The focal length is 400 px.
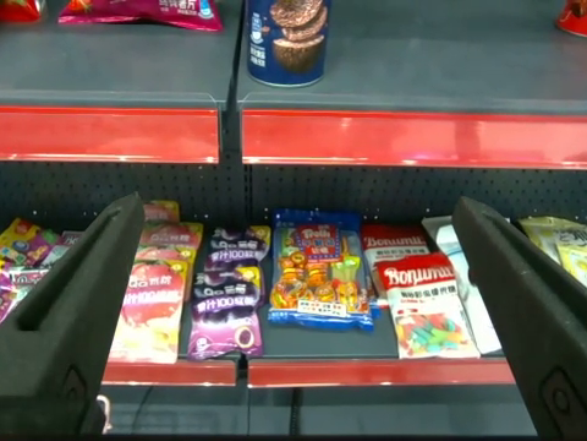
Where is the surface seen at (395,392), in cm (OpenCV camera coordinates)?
(24.6, 41.7, 96.3)

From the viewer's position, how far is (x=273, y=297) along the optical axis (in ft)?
2.034

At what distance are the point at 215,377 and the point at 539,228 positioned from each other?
0.672 meters

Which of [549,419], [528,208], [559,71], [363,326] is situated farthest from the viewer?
[528,208]

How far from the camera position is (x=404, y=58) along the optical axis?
0.371m

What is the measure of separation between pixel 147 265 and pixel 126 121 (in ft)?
1.303

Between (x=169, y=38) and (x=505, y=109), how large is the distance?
30.6cm

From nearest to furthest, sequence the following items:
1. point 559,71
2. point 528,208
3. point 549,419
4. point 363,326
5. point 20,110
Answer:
point 549,419
point 20,110
point 559,71
point 363,326
point 528,208

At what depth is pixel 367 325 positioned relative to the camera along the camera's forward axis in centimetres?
60.9

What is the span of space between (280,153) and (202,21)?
19.9 cm

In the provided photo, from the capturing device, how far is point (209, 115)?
289 millimetres

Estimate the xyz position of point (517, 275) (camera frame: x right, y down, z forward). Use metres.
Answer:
(0.052, 0.013, 0.095)

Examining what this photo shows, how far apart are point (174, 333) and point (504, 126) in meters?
0.498

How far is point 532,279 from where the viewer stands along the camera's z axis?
0.302ft

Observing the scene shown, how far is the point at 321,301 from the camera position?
2.034ft

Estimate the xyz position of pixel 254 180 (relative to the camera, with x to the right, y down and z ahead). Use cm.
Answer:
(-6.9, -7.0, 71.4)

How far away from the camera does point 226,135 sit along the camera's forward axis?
0.993ft

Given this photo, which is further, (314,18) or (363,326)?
(363,326)

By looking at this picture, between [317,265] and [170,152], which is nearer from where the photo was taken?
[170,152]

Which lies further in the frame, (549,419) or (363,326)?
(363,326)

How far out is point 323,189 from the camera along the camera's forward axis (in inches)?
29.11

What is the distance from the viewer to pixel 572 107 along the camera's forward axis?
31.1 cm

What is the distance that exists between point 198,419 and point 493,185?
2.613 ft
